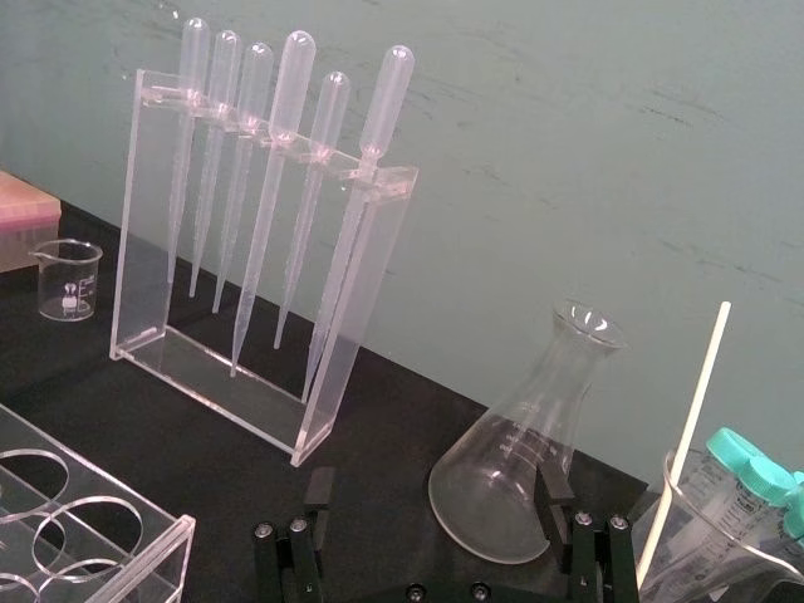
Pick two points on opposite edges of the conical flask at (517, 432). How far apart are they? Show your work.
Physical size ≈ 15.6 cm
Edges: (472, 552), (568, 302)
Apparent size = √((568 − 472)² + (552 − 302)²) = 268 px
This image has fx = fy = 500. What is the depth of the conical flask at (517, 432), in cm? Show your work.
Depth = focal length × physical size ÷ apparent size = 500 × 15.6 ÷ 268 = 29.1 cm
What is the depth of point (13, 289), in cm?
36.8
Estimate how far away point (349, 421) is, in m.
0.36
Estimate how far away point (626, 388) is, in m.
0.64
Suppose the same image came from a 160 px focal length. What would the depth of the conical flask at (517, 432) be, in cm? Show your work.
Depth = focal length × physical size ÷ apparent size = 160 × 15.6 ÷ 268 = 9.3 cm
